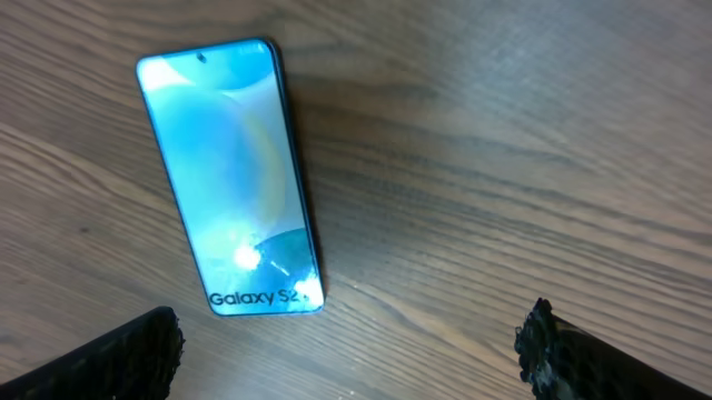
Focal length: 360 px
In this image, the depth of pixel (503,329) is roughly 9 inches.
Relative to the camera, pixel (475,181) sits at a depth of 8 inches.
Pixel (597,238) is at a depth of 8 inches.
Pixel (131,25) appears at a camera distance of 7 inches.
The vector from pixel (81,112) to pixel (597,238) has a length of 12 inches.
The range from the camera to pixel (477,341) is 9 inches.
